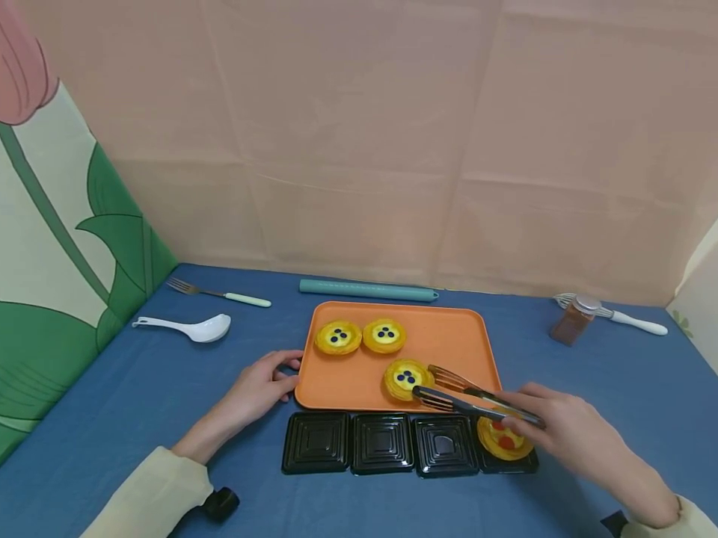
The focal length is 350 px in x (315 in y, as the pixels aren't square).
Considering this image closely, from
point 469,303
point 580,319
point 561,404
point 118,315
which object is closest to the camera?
point 561,404

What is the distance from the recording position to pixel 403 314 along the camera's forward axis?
2.086ft

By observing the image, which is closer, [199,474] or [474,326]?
[199,474]

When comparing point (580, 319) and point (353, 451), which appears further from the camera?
point (580, 319)

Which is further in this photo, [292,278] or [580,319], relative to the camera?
[292,278]

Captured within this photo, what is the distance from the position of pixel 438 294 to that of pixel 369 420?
0.301 meters

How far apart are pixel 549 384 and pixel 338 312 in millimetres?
379

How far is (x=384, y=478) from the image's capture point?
1.447 feet

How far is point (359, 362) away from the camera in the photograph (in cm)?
57.8

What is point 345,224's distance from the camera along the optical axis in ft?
2.065

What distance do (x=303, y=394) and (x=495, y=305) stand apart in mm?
413

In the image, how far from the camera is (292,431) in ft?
1.576

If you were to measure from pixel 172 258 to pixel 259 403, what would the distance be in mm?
429

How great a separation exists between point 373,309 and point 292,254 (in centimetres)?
19.8

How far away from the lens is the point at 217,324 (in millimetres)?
604

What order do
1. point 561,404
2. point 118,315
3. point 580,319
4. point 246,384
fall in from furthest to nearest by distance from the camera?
1. point 118,315
2. point 580,319
3. point 246,384
4. point 561,404

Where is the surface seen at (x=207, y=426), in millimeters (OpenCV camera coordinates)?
(-158, 185, 399)

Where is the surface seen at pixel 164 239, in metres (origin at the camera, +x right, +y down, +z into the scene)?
(-0.353, -0.060, 0.701)

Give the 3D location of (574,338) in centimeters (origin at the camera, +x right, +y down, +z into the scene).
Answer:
(38.2, 13.8, 58.8)

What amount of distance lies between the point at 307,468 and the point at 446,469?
0.568 feet

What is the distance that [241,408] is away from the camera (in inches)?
16.61

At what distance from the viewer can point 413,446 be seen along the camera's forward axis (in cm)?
46.2

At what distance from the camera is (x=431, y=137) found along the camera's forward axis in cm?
49.2
